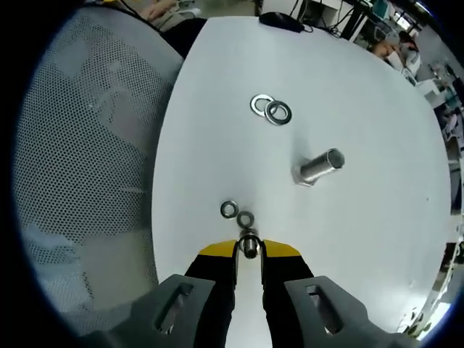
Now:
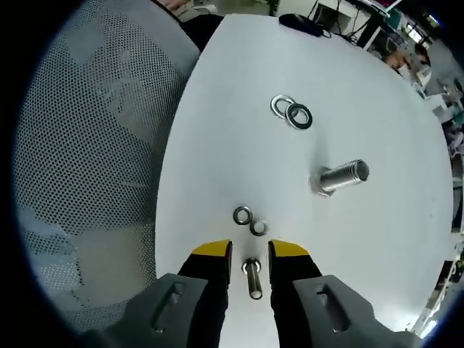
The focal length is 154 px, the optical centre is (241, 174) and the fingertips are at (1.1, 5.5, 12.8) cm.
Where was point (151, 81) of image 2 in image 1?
[138, 90]
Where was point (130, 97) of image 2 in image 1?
[120, 106]
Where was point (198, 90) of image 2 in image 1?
[183, 96]
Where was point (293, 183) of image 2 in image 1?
[274, 176]
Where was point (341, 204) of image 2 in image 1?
[325, 193]
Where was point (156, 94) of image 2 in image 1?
[143, 102]
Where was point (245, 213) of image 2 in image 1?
[232, 207]
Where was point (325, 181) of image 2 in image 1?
[305, 172]
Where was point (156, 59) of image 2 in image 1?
[142, 69]
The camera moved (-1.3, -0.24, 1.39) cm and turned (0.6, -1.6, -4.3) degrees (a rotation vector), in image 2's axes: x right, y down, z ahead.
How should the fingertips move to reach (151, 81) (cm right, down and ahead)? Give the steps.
Match in image 1: (138, 90)
Lens distortion: too large to triangulate
Estimated depth ≈ 15.3 cm
Right of the camera ≈ -12.2 cm
Down from the camera ≈ -12.6 cm
From the fingertips = (right, down, depth) - fingertips = (-12.2, -12.6, 15.3) - (1.1, 5.5, 12.8) = (-13.3, -18.1, 2.5) cm
If I closed now, would that point be between the fingertips? no
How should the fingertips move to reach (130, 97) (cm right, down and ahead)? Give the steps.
Match in image 1: (120, 106)
Lens distortion: too large to triangulate
Estimated depth ≈ 13.4 cm
Right of the camera ≈ -13.6 cm
Down from the camera ≈ -9.5 cm
From the fingertips = (right, down, depth) - fingertips = (-13.6, -9.5, 13.4) - (1.1, 5.5, 12.8) = (-14.7, -15.0, 0.6) cm
If I closed now, would that point be between the fingertips? no
